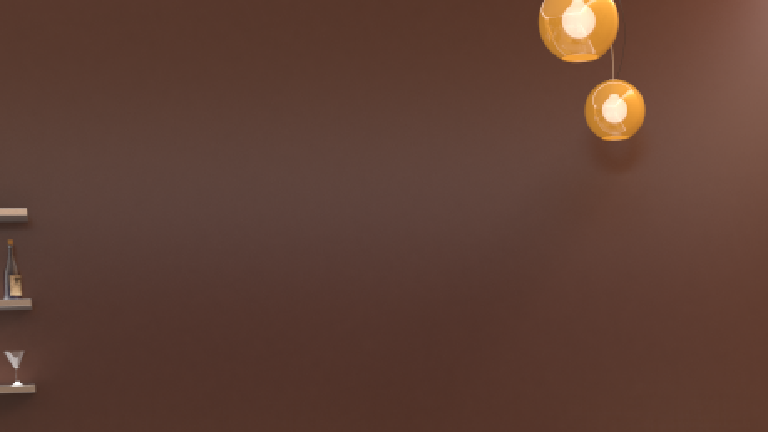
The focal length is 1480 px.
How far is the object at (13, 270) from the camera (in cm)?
738.2
